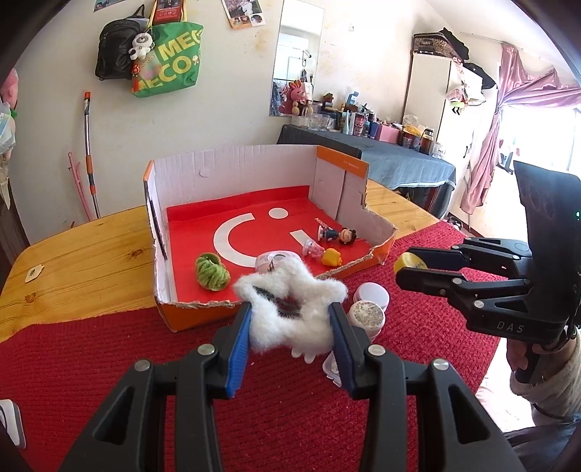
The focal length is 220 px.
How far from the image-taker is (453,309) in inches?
8.91

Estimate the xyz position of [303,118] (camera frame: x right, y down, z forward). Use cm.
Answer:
(7.5, -78.9, 114.3)

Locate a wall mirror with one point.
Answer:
(296,57)

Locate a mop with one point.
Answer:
[88,152]

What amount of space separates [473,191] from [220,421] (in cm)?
288.9

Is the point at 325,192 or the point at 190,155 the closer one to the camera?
the point at 190,155

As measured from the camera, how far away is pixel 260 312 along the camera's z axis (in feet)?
0.360

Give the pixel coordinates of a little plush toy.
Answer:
[141, 45]

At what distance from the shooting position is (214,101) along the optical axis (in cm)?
94.4

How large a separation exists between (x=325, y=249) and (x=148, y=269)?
233 millimetres

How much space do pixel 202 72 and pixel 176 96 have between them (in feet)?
0.600

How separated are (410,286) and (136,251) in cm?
33.2

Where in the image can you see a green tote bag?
[167,57]

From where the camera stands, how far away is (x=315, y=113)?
3.816 ft

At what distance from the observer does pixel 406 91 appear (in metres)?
1.425

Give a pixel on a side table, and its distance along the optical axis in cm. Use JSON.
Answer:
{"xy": [366, 149], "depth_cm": 84.6}

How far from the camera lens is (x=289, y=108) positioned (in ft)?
3.832

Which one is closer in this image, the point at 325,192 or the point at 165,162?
the point at 165,162

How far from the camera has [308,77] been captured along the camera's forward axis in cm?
108.4

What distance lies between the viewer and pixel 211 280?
202 millimetres

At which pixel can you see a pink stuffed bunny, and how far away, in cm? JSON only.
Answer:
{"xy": [294, 96], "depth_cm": 110.1}

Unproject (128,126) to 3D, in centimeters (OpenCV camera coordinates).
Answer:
(-82.6, -63.8, 77.4)

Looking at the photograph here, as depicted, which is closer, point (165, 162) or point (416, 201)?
point (165, 162)
